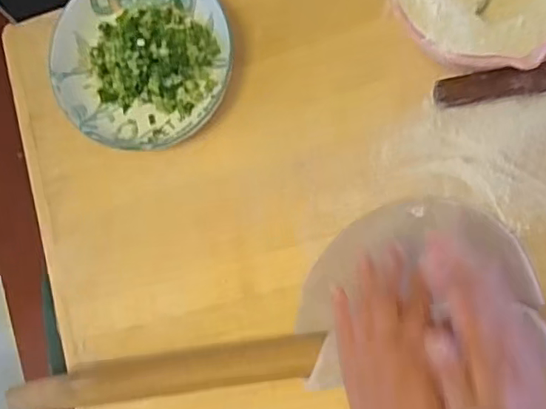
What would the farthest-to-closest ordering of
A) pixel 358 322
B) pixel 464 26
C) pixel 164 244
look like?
pixel 164 244 > pixel 464 26 > pixel 358 322

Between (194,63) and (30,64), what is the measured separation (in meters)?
0.186

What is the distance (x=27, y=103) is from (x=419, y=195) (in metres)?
0.408

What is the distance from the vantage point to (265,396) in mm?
492

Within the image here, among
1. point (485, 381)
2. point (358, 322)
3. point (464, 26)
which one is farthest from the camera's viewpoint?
point (464, 26)

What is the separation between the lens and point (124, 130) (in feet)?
1.809

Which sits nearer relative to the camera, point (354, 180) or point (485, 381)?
point (485, 381)

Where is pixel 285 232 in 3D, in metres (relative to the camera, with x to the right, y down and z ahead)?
(0.012, 0.027, 0.511)

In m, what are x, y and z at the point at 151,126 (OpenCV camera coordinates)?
(-0.118, -0.075, 0.549)

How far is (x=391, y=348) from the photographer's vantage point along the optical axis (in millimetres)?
362

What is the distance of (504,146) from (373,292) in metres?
0.204

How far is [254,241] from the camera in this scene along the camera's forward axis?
51.6cm

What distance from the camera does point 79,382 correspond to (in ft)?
1.584

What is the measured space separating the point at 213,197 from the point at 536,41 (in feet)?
1.002

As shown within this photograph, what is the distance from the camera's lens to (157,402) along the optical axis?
51.1 centimetres

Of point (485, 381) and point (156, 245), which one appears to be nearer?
point (485, 381)

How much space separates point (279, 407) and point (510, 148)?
1.034 ft

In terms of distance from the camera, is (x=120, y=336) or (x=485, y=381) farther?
(x=120, y=336)

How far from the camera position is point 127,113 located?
0.556 metres

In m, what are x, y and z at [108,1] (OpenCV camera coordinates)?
(-0.159, -0.195, 0.565)

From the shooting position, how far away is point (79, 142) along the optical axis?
0.566 meters

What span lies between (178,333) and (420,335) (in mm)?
249

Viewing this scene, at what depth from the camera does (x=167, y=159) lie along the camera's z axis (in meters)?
0.548
